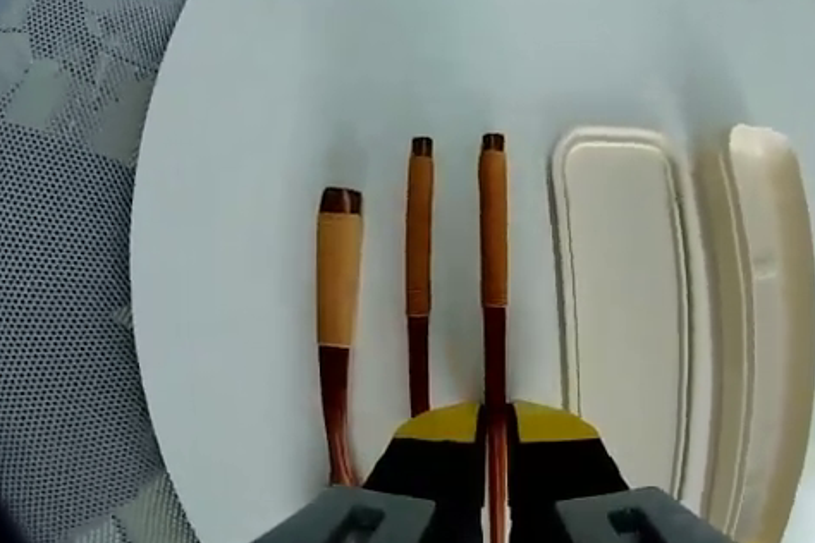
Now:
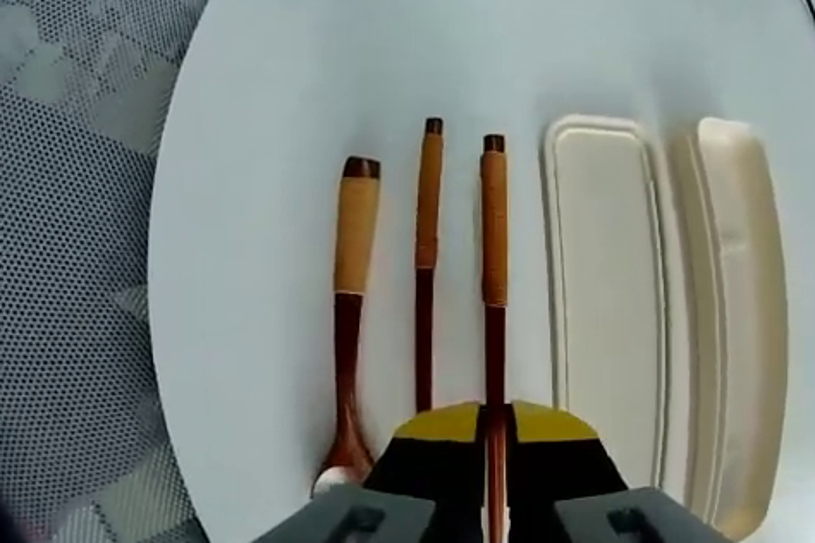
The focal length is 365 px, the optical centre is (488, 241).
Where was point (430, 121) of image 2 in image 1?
[417, 140]
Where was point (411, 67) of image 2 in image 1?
[399, 73]
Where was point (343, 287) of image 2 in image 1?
[325, 335]
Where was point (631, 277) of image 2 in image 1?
[653, 311]
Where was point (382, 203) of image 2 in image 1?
[367, 234]
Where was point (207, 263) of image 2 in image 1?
[186, 299]
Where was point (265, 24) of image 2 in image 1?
[242, 32]
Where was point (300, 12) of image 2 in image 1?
[278, 17]
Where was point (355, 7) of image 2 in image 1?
[337, 8]
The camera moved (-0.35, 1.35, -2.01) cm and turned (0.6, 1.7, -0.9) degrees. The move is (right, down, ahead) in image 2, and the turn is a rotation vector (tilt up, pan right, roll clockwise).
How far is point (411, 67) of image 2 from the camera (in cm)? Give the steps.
Same point in image 1: (399, 73)
Lens distortion: too large to triangulate
Depth ≈ 15.4 cm
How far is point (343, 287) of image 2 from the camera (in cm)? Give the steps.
Same point in image 1: (325, 335)
Lens distortion: too large to triangulate
Depth ≈ 13.1 cm
